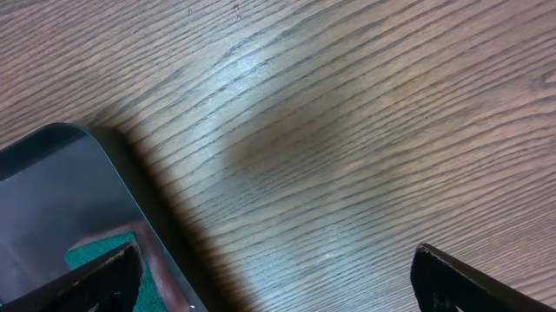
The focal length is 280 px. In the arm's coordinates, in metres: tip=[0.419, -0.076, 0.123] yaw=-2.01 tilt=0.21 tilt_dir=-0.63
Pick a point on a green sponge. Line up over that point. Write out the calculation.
Green sponge: at (149, 293)
Spot straight below the gripper: (269, 164)
Gap right in the picture ≈ -0.093 m
Gap up in the picture ≈ -0.099 m
Picture right, in the arm's axes = (cos(yaw), sin(yaw)) = (cos(-2.01), sin(-2.01)) = (-0.425, -0.905)
Picture up, in the arm's axes = (-sin(yaw), cos(yaw)) = (0.905, -0.425)
Move = gap right * picture right + gap up * picture up = -0.093 * (-0.425, -0.905) + (-0.099) * (0.905, -0.425) = (-0.050, 0.126) m
New position = tip + move = (0.419, -0.076) + (-0.050, 0.126) = (0.369, 0.050) m
Distance to move = sqrt((-0.050)^2 + 0.126^2) = 0.136 m
Lined up before the move (within 0.02 m)? 0.136 >= 0.02, so no
